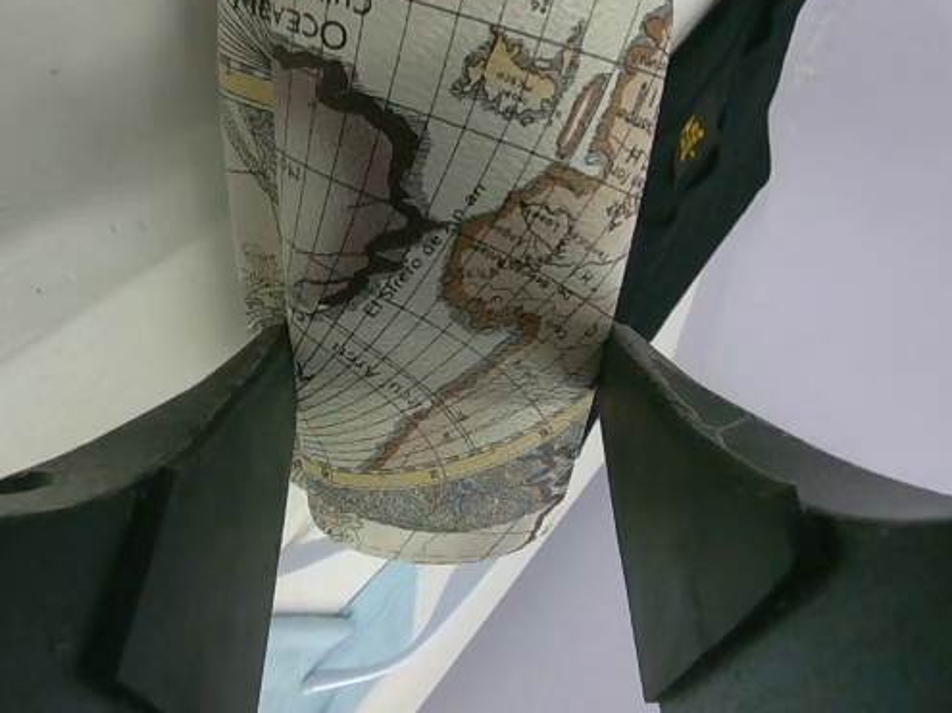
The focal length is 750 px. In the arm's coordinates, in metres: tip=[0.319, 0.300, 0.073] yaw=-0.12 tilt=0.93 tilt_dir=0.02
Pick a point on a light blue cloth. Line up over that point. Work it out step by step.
Light blue cloth: at (370, 631)
Spot straight below the gripper: (452, 339)
Offset right in the picture ~ 0.009 m, ignoring height (the point only appears left of the landing spot because of the viewpoint)
Offset up in the picture ~ -0.291 m
Picture right, in the arm's axes = (cos(yaw), sin(yaw)) = (cos(-0.12), sin(-0.12)) = (0.993, -0.120)
Picture up, in the arm's axes = (-sin(yaw), cos(yaw)) = (0.120, 0.993)
Move = offset right * picture right + offset up * picture up = 0.009 * (0.993, -0.120) + (-0.291) * (0.120, 0.993) = (-0.026, -0.290) m
New position = tip + move = (0.319, 0.300) + (-0.026, -0.290) = (0.293, 0.010) m
Distance to move = sqrt((-0.026)**2 + (-0.290)**2) = 0.291 m
Already lined up (within 0.02 m)? 0.291 >= 0.02, so no
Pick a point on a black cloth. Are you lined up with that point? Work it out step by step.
Black cloth: at (712, 137)
Spot straight below the gripper: (452, 339)
Offset right in the picture ~ 0.277 m
Offset up in the picture ~ -0.122 m, ignoring height (the point only appears above the landing spot because of the viewpoint)
Picture right, in the arm's axes = (cos(yaw), sin(yaw)) = (cos(-0.12), sin(-0.12)) = (0.993, -0.120)
Picture up, in the arm's axes = (-sin(yaw), cos(yaw)) = (0.120, 0.993)
Move = offset right * picture right + offset up * picture up = 0.277 * (0.993, -0.120) + (-0.122) * (0.120, 0.993) = (0.260, -0.154) m
New position = tip + move = (0.319, 0.300) + (0.260, -0.154) = (0.579, 0.146) m
Distance to move = sqrt(0.260**2 + (-0.154)**2) = 0.302 m
Lined up (within 0.02 m)? 0.302 >= 0.02, so no
